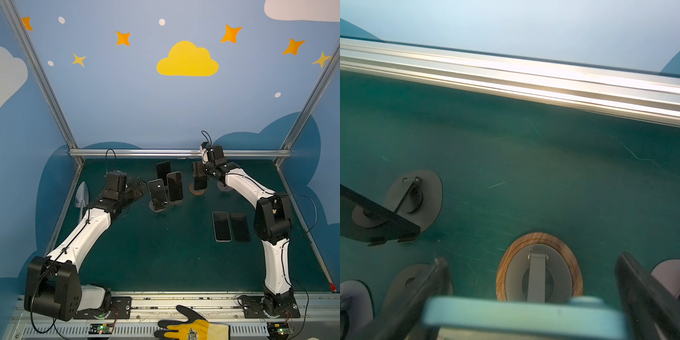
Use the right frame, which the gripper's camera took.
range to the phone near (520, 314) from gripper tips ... 39 mm
